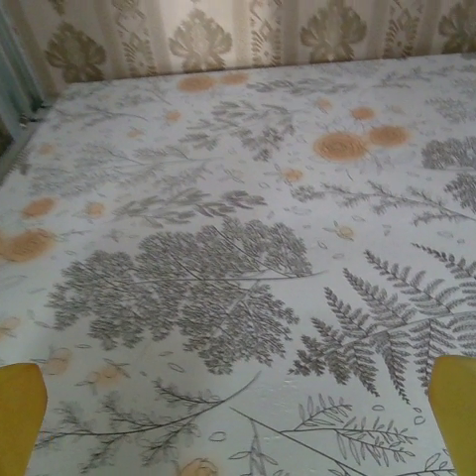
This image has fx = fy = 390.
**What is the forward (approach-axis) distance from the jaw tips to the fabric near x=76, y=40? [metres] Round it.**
0.40 metres.

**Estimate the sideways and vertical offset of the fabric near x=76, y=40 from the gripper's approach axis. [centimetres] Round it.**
Move 17 centimetres to the left and 8 centimetres up.

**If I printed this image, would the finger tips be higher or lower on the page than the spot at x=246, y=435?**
In the image, the finger tips appear higher than the spot at x=246, y=435.

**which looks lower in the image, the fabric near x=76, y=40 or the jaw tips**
The jaw tips are lower in the image.

